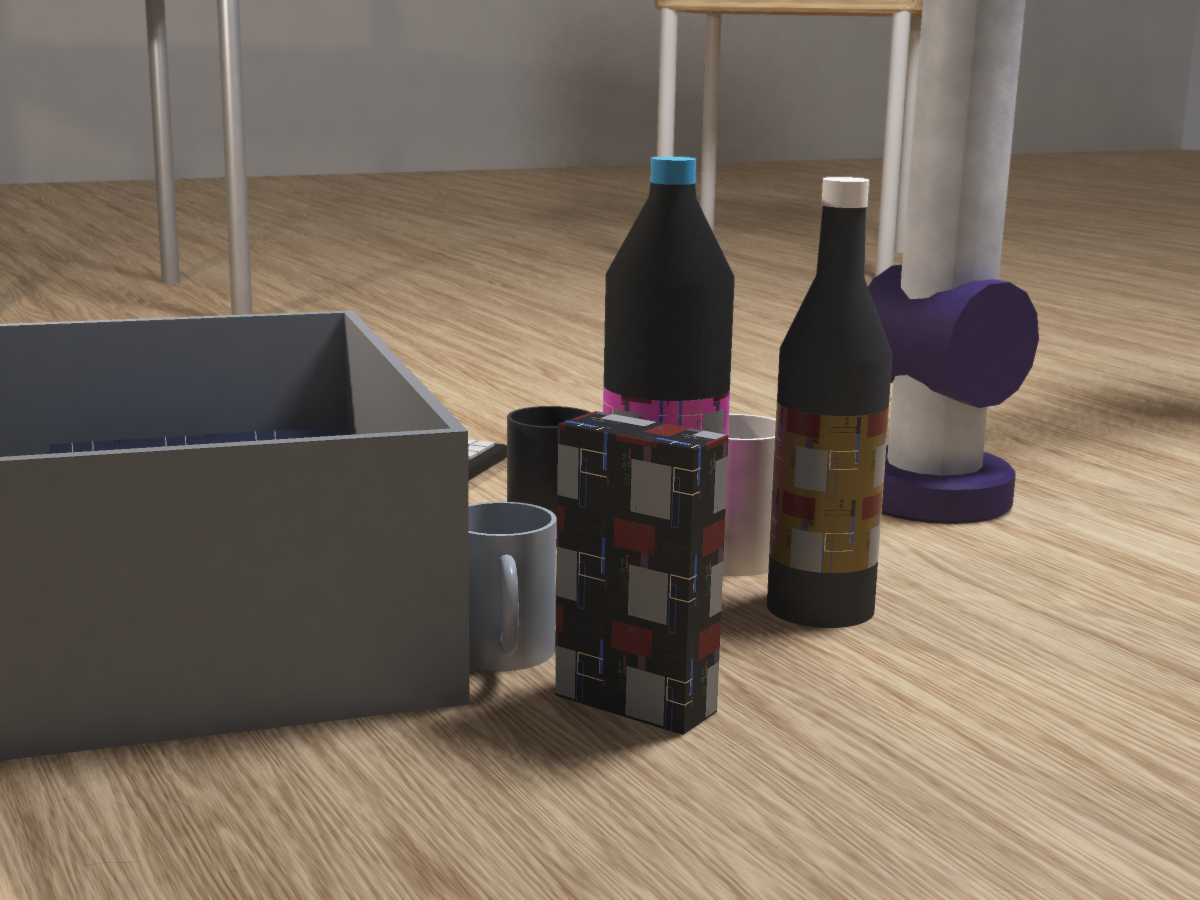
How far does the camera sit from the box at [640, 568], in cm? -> roughly 87.2 centimeters
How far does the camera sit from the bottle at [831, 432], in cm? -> roughly 100.8 centimeters
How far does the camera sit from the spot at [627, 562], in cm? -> roughly 87.7 centimeters
